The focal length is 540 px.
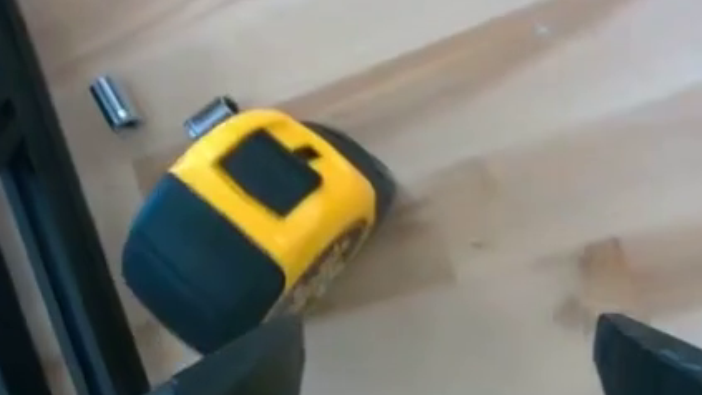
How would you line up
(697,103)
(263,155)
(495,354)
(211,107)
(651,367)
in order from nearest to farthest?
(651,367) → (263,155) → (697,103) → (495,354) → (211,107)

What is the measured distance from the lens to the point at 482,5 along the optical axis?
20.0 cm

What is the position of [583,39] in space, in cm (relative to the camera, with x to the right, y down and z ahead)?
(8.4, -5.7, 19.0)

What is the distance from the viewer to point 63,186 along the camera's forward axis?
25.0 centimetres

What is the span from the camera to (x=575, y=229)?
192mm

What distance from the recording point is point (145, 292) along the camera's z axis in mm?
164

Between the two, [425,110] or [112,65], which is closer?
[425,110]

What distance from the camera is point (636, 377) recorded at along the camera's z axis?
8.4 centimetres

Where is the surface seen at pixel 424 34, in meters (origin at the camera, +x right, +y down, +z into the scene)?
(0.028, -0.062, 0.207)

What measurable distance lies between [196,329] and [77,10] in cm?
17.0

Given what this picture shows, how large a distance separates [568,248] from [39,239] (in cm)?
21.9

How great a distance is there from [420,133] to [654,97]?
0.278 ft

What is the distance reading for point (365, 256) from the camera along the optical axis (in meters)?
0.217

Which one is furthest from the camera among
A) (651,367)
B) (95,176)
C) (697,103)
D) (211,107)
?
(95,176)

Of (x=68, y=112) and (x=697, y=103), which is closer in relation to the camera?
(x=697, y=103)

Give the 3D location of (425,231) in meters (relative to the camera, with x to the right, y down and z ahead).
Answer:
(0.030, 0.013, 0.209)

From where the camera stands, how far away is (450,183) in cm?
20.6

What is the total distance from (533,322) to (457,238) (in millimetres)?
44

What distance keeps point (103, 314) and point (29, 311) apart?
0.046 metres

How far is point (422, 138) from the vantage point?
209 millimetres

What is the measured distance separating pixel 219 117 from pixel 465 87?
0.322ft

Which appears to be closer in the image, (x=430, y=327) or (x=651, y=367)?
(x=651, y=367)

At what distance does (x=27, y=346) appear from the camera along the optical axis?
260 millimetres
